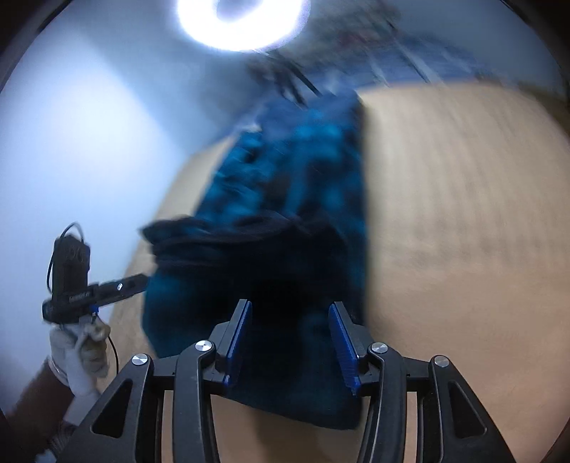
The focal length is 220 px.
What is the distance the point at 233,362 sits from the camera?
70 mm

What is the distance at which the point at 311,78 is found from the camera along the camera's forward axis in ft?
2.00

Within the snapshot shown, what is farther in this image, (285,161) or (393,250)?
(285,161)

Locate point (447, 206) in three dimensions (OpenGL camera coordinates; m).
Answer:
(0.160, 0.036, -0.171)

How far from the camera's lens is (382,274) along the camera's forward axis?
0.18m

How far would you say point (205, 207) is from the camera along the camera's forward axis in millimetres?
316

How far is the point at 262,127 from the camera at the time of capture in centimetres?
40.7

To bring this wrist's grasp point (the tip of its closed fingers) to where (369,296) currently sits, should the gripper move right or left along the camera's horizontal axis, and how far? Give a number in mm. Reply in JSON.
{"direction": "right", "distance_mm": 73}

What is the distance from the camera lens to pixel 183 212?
1.436ft

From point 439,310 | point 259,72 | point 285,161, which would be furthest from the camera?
point 259,72

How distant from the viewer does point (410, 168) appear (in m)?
0.22

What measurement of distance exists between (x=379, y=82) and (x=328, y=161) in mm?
392

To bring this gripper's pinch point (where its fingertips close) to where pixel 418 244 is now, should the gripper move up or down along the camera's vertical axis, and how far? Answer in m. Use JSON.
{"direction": "up", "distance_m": 0.035}

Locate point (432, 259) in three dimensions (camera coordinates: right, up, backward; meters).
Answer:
(0.129, -0.015, -0.160)

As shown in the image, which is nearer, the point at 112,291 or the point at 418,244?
the point at 418,244

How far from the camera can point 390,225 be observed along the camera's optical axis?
20.0cm

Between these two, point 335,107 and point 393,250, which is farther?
point 335,107

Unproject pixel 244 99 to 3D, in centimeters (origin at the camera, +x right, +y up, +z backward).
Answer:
(-18.1, 62.3, -79.1)

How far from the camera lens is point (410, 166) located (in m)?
0.22

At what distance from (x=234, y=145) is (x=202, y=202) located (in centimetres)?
14.0

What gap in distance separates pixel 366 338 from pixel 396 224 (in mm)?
152

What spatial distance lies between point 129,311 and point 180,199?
0.29 meters

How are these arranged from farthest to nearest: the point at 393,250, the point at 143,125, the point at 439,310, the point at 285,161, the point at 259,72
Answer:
the point at 259,72, the point at 143,125, the point at 285,161, the point at 393,250, the point at 439,310

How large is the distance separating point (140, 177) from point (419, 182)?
0.65 metres

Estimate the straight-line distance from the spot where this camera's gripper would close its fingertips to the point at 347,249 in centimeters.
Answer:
6.7

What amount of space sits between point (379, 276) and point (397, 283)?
0.058 feet

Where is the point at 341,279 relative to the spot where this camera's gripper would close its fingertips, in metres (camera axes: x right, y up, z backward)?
(0.040, 0.009, -0.027)
